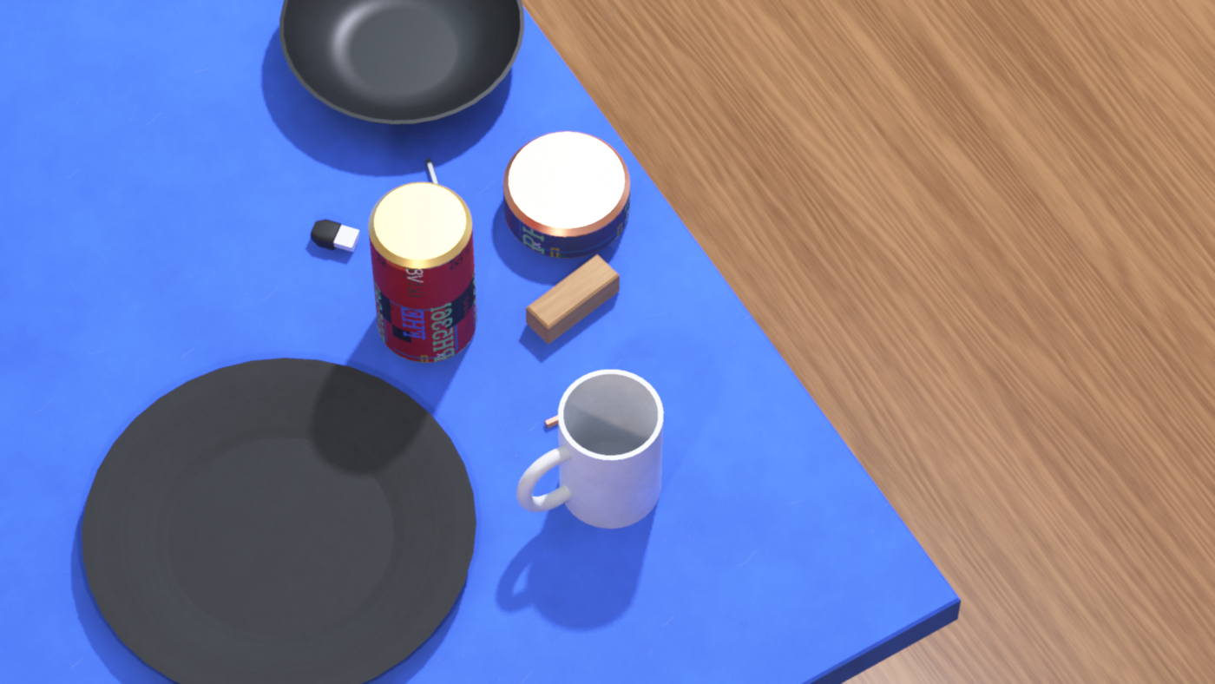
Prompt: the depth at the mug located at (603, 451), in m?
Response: About 2.44 meters

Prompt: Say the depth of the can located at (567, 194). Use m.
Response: About 2.50 meters

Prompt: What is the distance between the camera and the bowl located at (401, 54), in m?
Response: About 2.60 meters

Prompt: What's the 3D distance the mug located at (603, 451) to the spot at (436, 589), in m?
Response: About 0.15 meters

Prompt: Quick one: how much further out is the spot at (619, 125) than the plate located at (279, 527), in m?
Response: About 1.01 meters

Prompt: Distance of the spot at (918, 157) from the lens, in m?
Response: About 3.40 meters

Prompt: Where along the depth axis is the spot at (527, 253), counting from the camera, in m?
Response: About 2.52 meters

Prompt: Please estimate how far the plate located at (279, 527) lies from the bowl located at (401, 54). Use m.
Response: About 0.38 meters

